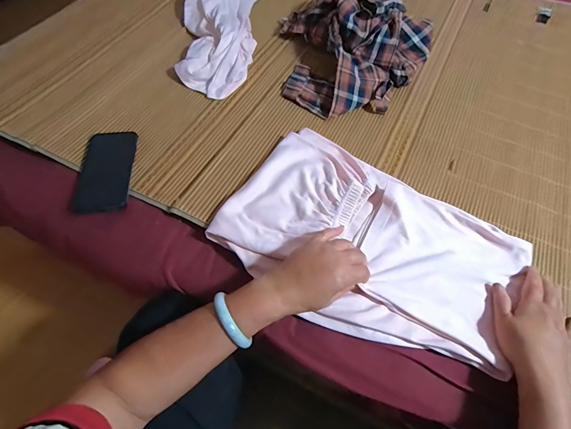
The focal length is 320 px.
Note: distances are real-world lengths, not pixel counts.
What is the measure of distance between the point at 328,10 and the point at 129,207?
0.570 m

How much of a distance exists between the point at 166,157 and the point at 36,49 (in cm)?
42.5

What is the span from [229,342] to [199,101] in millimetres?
468

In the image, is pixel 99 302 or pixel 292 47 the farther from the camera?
pixel 99 302

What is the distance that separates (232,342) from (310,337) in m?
0.114

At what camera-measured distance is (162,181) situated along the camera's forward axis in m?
0.554

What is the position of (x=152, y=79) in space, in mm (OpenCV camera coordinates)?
(-271, -278, 676)

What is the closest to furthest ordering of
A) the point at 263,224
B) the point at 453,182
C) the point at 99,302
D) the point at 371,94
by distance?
the point at 263,224, the point at 453,182, the point at 371,94, the point at 99,302

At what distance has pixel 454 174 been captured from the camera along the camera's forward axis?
1.872 ft

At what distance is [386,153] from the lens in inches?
23.34

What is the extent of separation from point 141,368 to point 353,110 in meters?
0.553

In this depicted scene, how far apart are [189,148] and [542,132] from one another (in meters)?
0.708

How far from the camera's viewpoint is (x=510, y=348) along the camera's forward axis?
385mm

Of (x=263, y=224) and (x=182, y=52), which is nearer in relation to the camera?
(x=263, y=224)

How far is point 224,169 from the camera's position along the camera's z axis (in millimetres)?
567

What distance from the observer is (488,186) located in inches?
22.03

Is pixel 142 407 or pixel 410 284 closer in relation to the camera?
pixel 142 407

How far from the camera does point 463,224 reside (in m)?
0.497

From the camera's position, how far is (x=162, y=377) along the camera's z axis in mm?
370

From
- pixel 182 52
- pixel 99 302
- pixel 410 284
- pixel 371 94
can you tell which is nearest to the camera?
pixel 410 284

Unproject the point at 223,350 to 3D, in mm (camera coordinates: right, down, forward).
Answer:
(-72, 160, 383)

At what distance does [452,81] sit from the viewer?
695 millimetres

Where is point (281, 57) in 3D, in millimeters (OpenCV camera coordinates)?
(-7, -351, 717)
